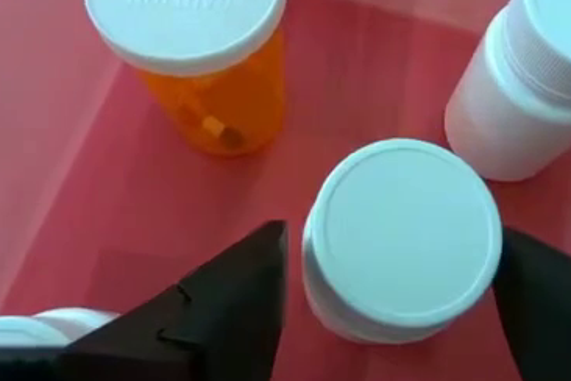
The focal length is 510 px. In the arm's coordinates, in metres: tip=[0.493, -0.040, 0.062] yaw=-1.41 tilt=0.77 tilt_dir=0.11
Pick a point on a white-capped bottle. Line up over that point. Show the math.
White-capped bottle: pixel (404, 241)
Going straight down, the gripper lands at: (398, 252)
Error right in the picture ≈ -0.001 m
Error up in the picture ≈ -0.003 m
Picture right, in the arm's axes = (cos(yaw), sin(yaw)) = (cos(-1.41), sin(-1.41)) = (0.160, -0.987)
Picture up, in the arm's axes = (-sin(yaw), cos(yaw)) = (0.987, 0.160)
Move = error right × picture right + error up × picture up = -0.001 × (0.160, -0.987) + (-0.003) × (0.987, 0.160) = (-0.003, 0.001) m
Target = tip + move = (0.493, -0.040) + (-0.003, 0.001) = (0.490, -0.039) m
Length of the move = √((-0.003)² + 0.001²) = 0.003 m
Lined up before moving (within 0.02 m)? 0.003 < 0.02, so yes
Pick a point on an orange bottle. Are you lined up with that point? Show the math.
Orange bottle: pixel (200, 27)
Going straight down, the gripper lands at: (398, 252)
Error right in the picture ≈ -0.044 m
Error up in the picture ≈ 0.044 m
Picture right, in the arm's axes = (cos(yaw), sin(yaw)) = (cos(-1.41), sin(-1.41)) = (0.160, -0.987)
Picture up, in the arm's axes = (-sin(yaw), cos(yaw)) = (0.987, 0.160)
Move = error right × picture right + error up × picture up = -0.044 × (0.160, -0.987) + 0.044 × (0.987, 0.160) = (0.036, 0.050) m
Target = tip + move = (0.493, -0.040) + (0.036, 0.050) = (0.529, 0.010) m
Length of the move = √(0.036² + 0.050²) = 0.062 m
Lined up (within 0.02 m)? 0.062 ≥ 0.02, so no
